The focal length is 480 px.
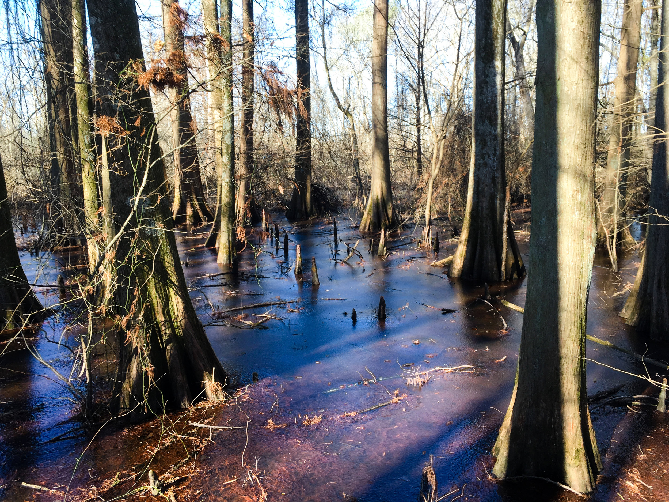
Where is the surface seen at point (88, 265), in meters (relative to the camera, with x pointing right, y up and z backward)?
(-2.69, -0.16, -5.30)

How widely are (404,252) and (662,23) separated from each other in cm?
853

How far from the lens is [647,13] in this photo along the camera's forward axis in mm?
23062

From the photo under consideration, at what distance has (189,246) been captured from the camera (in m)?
15.7

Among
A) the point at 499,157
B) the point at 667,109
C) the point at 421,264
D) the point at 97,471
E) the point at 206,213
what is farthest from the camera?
the point at 206,213

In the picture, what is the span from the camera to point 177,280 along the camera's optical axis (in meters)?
5.30

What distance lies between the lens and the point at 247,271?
11.9 metres

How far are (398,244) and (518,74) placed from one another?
15.0 meters

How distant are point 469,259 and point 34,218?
856cm

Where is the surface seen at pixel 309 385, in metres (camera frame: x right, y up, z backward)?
(-0.31, -1.65, -5.92)

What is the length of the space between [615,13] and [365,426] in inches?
915

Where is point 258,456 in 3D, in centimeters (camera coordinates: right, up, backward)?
(-70, -189, -446)

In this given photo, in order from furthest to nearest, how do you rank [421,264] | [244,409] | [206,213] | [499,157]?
[206,213]
[421,264]
[499,157]
[244,409]

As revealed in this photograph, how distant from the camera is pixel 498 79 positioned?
1025cm

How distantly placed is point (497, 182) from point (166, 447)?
852 centimetres

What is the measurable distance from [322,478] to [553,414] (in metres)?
1.96

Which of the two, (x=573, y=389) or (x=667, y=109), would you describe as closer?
(x=573, y=389)

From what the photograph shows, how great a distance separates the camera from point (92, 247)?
6.64 m

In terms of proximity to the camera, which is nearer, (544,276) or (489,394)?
(544,276)

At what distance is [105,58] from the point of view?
480 cm

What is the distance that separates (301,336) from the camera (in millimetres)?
7680

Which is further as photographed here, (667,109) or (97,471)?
(667,109)

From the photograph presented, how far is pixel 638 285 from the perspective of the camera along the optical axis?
7.36 meters
